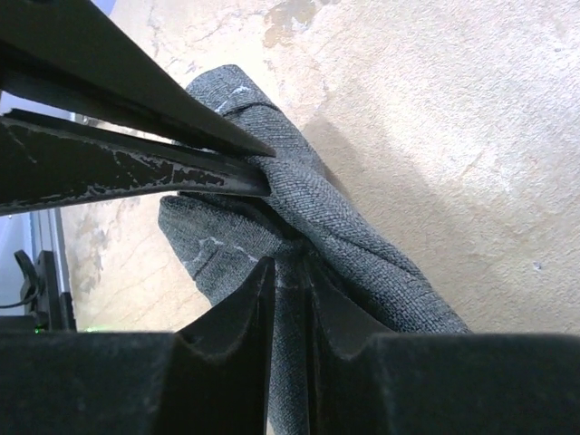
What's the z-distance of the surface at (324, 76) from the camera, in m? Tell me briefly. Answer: The surface at (324, 76) appears at a camera distance of 0.175 m.
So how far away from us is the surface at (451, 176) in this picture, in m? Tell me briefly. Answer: The surface at (451, 176) is at a depth of 0.127 m.
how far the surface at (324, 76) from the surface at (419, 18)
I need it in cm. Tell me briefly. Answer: The straight-line distance between the surface at (324, 76) and the surface at (419, 18) is 4.5 cm.
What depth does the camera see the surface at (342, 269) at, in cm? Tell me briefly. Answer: In this image, the depth of the surface at (342, 269) is roughly 12.1 cm.
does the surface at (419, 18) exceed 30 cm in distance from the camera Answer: No.
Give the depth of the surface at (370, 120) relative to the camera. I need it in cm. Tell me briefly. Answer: The surface at (370, 120) has a depth from the camera of 15.4 cm.
